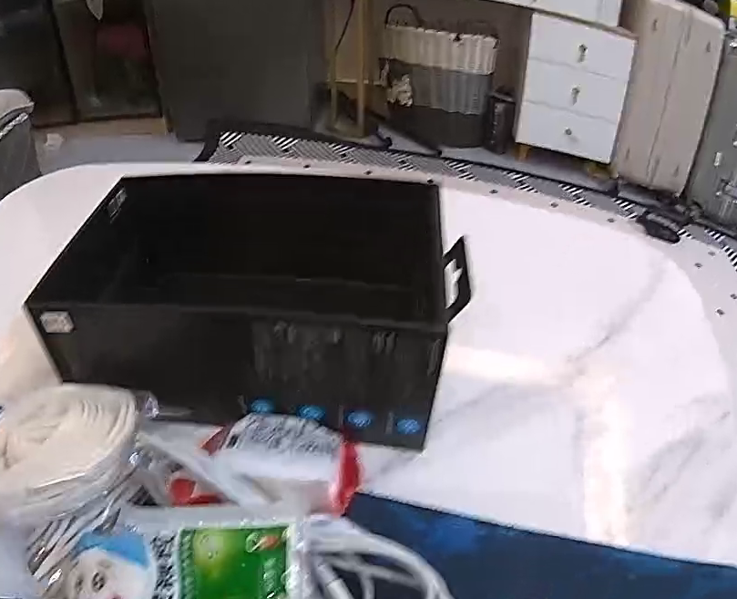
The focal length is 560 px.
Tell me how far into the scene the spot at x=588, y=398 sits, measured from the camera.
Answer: 24.9 cm
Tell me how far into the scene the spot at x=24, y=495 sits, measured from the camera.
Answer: 14.0 cm
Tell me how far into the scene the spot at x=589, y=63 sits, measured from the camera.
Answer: 150.5 cm
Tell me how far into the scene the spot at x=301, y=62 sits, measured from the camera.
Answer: 162.3 cm
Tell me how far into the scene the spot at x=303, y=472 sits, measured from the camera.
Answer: 17.6 cm
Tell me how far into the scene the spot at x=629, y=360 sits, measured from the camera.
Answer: 27.6 cm
